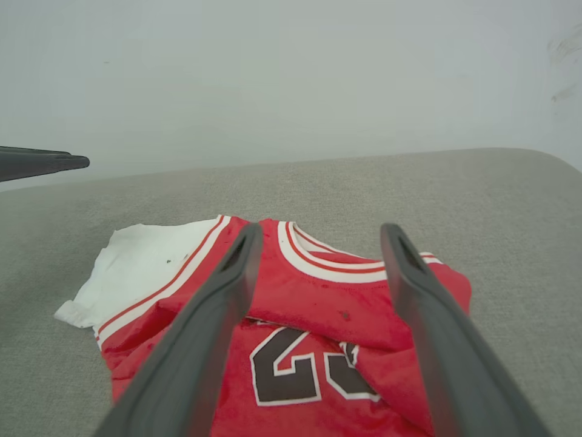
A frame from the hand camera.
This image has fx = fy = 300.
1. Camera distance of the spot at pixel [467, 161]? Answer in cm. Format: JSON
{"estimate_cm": 39.7}
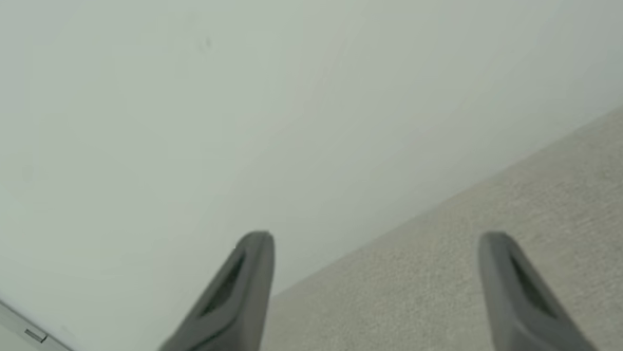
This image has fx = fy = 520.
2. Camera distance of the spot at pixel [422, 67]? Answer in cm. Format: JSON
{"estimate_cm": 57.0}
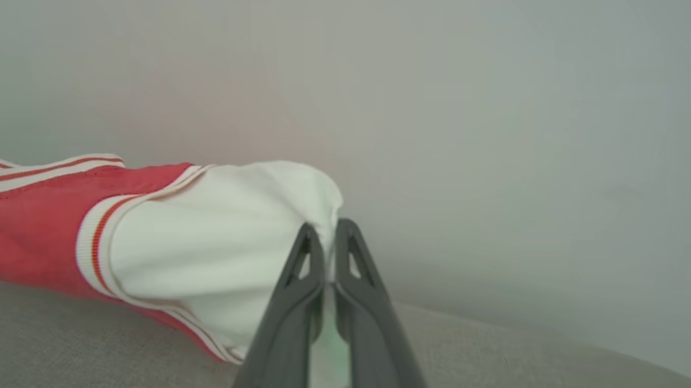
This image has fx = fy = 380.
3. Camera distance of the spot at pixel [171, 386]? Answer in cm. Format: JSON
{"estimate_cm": 22.8}
